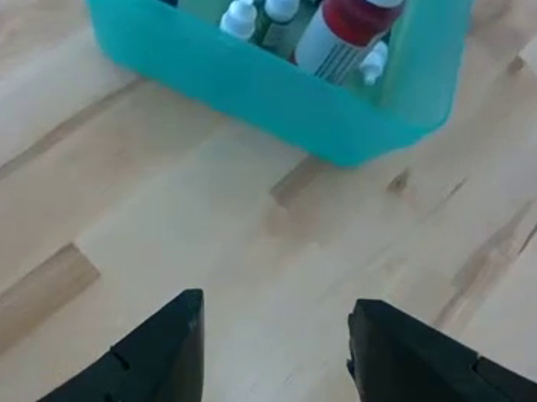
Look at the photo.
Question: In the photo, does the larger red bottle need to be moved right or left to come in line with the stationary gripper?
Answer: left

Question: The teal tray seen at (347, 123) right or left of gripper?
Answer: right

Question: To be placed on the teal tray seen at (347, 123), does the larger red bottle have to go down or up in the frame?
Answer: down

